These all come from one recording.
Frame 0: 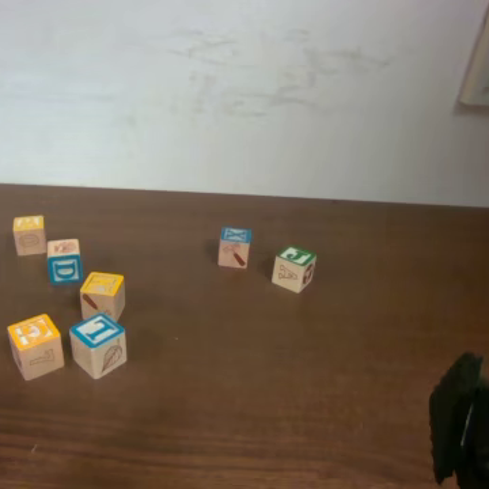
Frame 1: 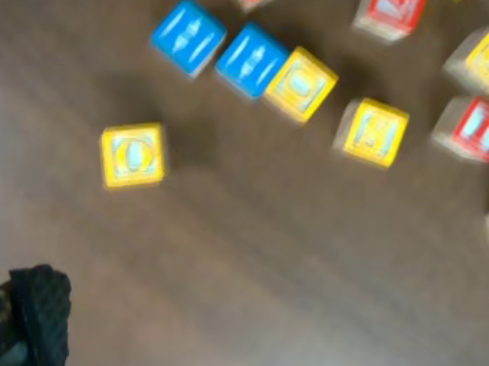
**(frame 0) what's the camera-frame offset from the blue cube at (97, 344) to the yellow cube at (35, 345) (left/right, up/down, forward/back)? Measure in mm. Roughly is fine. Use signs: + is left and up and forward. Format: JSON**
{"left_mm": 44, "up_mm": -1, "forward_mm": 0}

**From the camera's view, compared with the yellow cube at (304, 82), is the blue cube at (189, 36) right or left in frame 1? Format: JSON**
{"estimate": "left"}

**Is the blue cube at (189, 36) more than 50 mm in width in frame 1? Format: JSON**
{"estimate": false}

